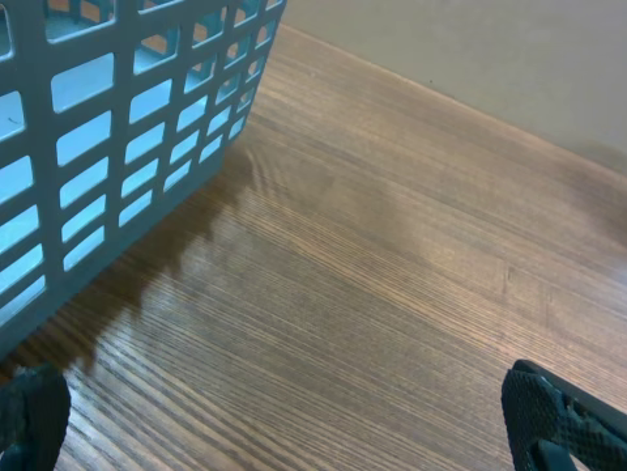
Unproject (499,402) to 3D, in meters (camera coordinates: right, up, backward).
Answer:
(0.116, -0.104, -0.271)

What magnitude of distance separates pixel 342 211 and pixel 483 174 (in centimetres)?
19.6

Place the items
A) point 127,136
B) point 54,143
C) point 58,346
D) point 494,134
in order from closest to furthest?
point 54,143 < point 127,136 < point 58,346 < point 494,134

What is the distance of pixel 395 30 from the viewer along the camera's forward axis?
21.86 inches

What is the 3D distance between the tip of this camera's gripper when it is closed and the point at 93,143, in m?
0.120

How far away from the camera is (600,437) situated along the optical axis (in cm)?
6.9

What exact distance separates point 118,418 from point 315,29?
55.0 centimetres

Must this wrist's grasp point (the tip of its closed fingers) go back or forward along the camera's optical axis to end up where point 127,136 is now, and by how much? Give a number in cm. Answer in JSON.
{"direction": "forward", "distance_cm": 7.5}

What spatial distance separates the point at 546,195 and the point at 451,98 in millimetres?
188

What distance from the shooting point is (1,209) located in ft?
0.424

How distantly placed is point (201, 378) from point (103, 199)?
106mm

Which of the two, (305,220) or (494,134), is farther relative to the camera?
(494,134)

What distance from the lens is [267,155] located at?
1.235 ft

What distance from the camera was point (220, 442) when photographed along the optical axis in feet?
0.676

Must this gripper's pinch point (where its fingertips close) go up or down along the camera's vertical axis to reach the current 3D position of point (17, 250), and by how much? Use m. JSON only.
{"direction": "up", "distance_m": 0.028}

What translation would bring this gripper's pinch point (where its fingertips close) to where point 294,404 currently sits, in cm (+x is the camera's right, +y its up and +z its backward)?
(-0.4, -5.8, -13.5)

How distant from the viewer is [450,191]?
0.420 meters

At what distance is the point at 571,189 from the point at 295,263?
1.204 ft

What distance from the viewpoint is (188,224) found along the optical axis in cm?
29.6

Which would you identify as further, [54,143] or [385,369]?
[385,369]

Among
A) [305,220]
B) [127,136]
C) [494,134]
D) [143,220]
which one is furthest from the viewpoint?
[494,134]

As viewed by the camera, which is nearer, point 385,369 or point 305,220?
point 385,369

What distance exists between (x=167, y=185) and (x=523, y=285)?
288 mm

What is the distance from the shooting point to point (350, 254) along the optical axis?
1.057ft

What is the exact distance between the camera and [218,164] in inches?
12.80

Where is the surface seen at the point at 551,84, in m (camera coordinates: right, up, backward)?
(0.289, 0.183, -0.529)

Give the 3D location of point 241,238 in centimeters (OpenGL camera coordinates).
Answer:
(-5.2, -0.2, -30.1)
